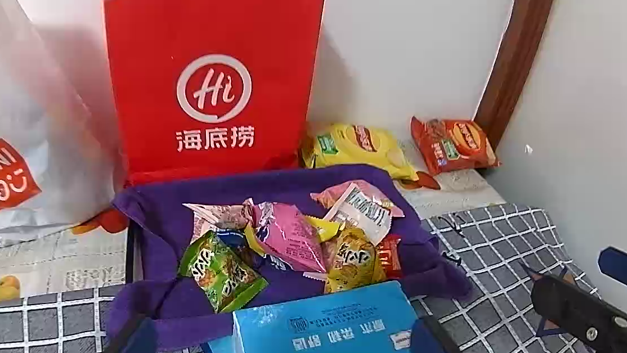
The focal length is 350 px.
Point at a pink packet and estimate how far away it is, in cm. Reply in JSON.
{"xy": [287, 235], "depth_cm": 33.7}
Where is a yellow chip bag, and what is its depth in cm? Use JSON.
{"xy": [337, 144], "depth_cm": 50.7}
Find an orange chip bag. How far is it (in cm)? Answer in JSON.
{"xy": [449, 144], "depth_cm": 57.7}
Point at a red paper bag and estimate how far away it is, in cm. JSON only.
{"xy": [212, 63], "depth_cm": 33.8}
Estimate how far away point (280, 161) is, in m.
0.46
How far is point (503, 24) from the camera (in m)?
0.50
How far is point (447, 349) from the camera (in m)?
0.09
